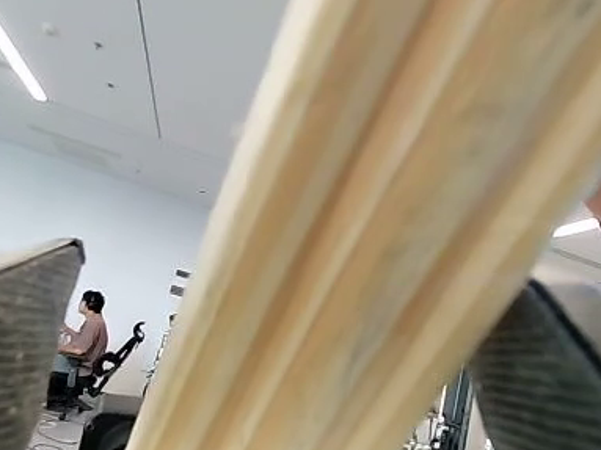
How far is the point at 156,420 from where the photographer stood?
70 mm

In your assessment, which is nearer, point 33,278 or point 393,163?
point 393,163

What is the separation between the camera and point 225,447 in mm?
69

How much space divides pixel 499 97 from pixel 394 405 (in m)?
0.041

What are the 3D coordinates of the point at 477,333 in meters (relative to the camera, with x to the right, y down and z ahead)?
(0.023, 0.014, 0.065)

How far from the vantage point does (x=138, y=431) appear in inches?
2.95

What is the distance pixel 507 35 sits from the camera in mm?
47

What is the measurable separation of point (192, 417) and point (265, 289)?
24mm

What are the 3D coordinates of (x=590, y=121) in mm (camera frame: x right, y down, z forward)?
(29, -10, 51)

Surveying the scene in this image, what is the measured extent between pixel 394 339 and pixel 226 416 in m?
0.026

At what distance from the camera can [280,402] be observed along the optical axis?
0.066 m

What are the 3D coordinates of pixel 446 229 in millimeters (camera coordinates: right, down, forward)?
(16, 0, 55)

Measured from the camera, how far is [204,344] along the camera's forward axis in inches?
2.47

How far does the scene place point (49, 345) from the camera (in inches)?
3.10

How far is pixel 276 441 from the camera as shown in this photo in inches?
2.68

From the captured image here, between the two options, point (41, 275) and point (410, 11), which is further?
point (41, 275)

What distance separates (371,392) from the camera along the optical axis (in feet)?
0.216

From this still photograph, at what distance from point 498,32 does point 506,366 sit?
0.149 feet
